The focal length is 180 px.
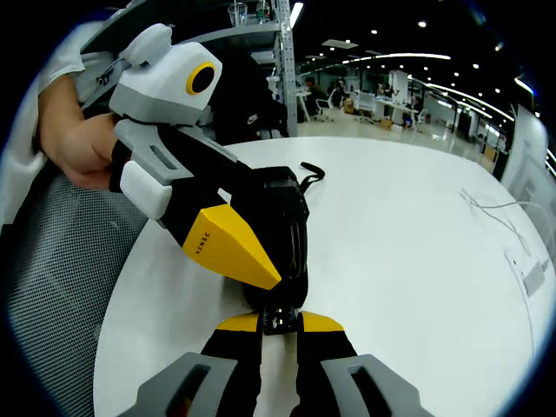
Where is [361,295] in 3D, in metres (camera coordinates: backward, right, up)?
(-0.140, 0.071, -0.066)

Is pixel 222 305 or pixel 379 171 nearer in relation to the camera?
pixel 222 305

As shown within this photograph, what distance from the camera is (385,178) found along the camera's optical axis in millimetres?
288

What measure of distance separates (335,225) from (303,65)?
5.734 metres

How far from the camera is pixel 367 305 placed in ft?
0.434

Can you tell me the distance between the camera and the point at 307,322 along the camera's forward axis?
0.088 metres

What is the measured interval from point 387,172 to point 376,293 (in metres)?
0.261

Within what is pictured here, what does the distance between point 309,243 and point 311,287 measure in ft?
0.170

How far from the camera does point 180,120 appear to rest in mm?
106

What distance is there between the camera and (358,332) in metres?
0.116

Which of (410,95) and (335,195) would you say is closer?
(335,195)

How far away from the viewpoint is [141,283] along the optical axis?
154 mm

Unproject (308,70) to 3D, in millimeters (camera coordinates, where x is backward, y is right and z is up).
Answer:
(-3919, 822, 4251)

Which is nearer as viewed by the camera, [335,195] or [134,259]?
[134,259]

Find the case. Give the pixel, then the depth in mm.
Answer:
[283, 217], 113 mm

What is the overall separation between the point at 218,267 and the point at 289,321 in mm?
67

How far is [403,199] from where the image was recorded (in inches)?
9.39

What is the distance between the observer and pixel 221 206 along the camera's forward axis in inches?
3.45
